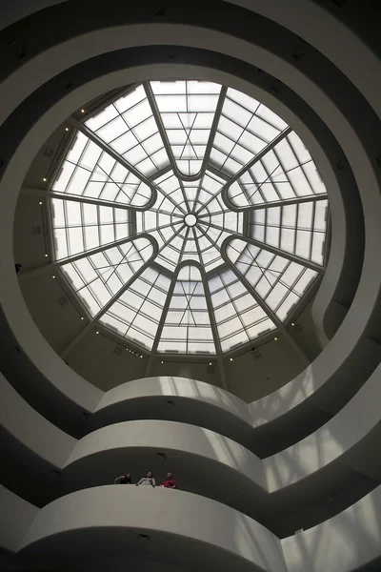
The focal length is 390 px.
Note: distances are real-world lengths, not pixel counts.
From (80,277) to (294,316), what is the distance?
38.0 feet

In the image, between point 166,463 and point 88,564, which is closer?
point 88,564

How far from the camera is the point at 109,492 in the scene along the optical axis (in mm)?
11852

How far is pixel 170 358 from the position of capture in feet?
75.9

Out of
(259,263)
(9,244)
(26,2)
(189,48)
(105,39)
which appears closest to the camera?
(26,2)

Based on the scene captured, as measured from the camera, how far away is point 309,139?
13.2 metres

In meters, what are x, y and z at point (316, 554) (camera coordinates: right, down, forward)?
(3.78, 8.03, 11.80)

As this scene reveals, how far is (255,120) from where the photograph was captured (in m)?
16.6

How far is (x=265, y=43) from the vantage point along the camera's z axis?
10320 mm

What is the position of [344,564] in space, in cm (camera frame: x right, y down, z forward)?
(423, 766, 1084)

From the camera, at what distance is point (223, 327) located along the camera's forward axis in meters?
23.0

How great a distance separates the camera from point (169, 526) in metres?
11.0

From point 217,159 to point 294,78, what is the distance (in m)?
8.06

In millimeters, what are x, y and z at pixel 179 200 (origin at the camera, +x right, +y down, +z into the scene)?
(-578, -4499, 20797)

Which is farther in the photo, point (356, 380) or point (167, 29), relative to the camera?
point (356, 380)

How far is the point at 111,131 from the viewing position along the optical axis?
17031 millimetres

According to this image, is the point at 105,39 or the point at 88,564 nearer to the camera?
the point at 105,39

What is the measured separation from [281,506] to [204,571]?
174 inches

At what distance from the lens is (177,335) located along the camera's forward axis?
23.3 meters

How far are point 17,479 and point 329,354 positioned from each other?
13.7 metres

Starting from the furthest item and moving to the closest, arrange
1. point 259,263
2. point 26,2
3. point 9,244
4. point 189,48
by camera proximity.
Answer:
1. point 259,263
2. point 9,244
3. point 189,48
4. point 26,2

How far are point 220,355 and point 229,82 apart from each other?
14.5 meters

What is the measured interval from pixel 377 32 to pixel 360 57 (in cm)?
52
